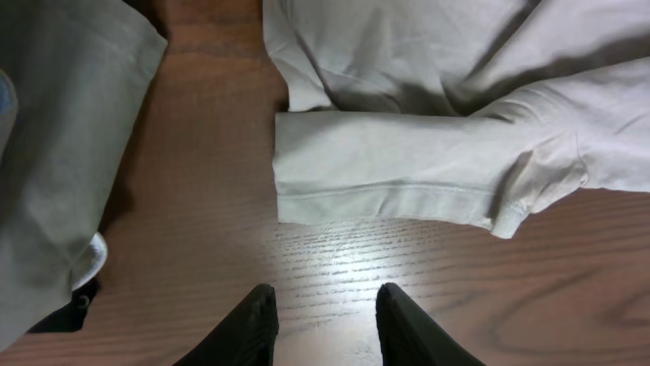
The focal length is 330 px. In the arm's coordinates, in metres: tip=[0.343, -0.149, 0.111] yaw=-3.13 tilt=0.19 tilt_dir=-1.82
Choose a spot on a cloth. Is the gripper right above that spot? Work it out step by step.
Cloth: at (468, 113)
Spot straight below the gripper: (316, 185)
Error right in the picture ≈ 0.094 m
Error up in the picture ≈ 0.047 m
Picture right, in the arm's axes = (cos(yaw), sin(yaw)) = (cos(-3.13), sin(-3.13)) = (-1.000, -0.012)
Picture up, in the arm's axes = (-sin(yaw), cos(yaw)) = (0.012, -1.000)
Move = error right * picture right + error up * picture up = 0.094 * (-1.000, -0.012) + 0.047 * (0.012, -1.000) = (-0.093, -0.048) m
New position = tip + move = (0.343, -0.149) + (-0.093, -0.048) = (0.250, -0.197) m
Length of the move = sqrt((-0.093)^2 + (-0.048)^2) = 0.105 m
Lined up (within 0.02 m)? 0.105 >= 0.02, so no
